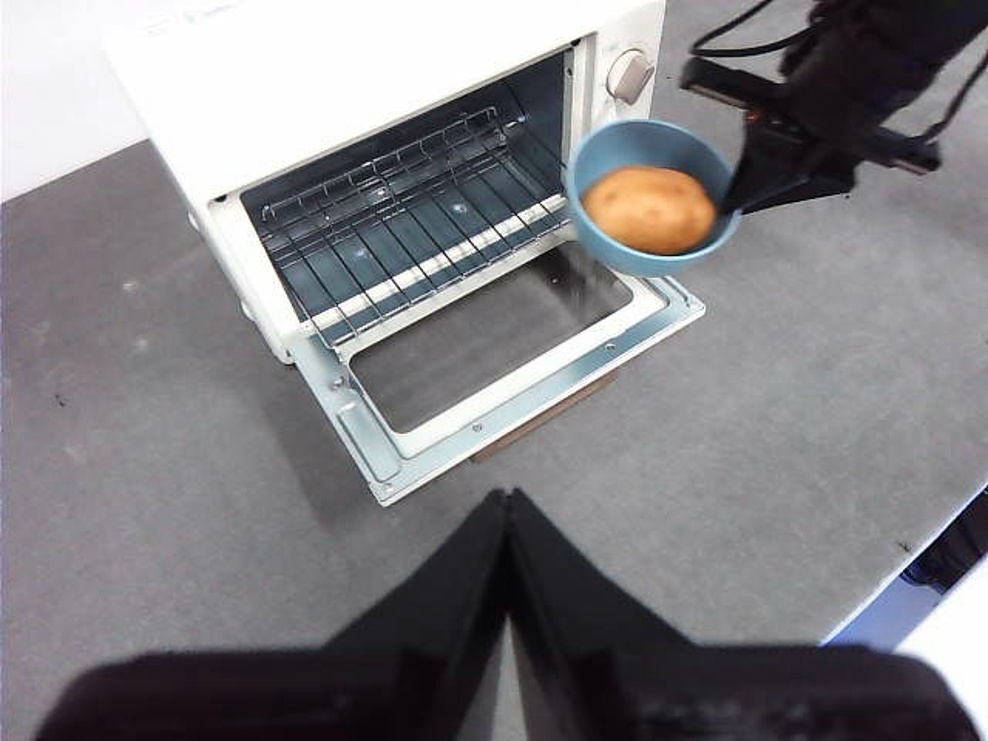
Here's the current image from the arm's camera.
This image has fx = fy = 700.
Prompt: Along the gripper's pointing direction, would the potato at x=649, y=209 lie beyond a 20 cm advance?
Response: Yes

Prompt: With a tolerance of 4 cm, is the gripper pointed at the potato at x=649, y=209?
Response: No

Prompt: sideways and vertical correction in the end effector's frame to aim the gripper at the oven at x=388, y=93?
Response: Left: 7.6 cm, up: 8.0 cm

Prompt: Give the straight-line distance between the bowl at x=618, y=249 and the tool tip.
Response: Roughly 37.6 cm

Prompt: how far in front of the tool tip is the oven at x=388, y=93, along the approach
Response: Roughly 37.9 cm

